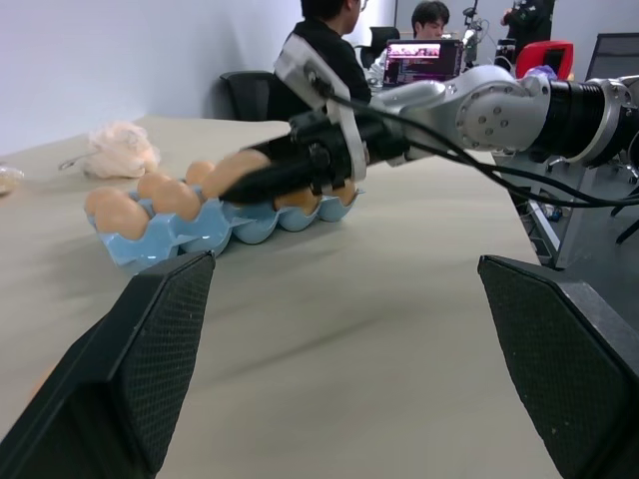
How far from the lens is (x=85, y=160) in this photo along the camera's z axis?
0.526 metres

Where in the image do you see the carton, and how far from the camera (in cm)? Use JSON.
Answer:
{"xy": [201, 231], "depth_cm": 30.9}

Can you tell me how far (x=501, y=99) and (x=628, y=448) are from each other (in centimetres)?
28.7

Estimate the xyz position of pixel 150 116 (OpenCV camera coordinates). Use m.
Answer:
(-0.389, -0.294, 0.922)

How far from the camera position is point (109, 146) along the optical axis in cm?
50.8

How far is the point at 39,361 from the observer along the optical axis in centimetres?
22.2

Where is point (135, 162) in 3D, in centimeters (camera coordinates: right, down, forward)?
(-24.4, -10.7, 53.0)

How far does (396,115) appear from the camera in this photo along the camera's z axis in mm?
297

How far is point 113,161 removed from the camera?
0.523 metres

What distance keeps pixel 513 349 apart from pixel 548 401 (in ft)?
0.047

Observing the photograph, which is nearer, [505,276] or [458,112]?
[505,276]

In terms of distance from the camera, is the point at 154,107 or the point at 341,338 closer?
the point at 341,338

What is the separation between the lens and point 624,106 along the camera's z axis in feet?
0.947

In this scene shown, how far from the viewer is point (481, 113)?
297 mm

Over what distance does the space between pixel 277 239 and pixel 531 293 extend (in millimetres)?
299

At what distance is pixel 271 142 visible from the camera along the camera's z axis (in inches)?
12.48

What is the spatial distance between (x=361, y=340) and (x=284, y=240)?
0.151 m

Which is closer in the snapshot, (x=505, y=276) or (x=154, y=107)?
(x=505, y=276)
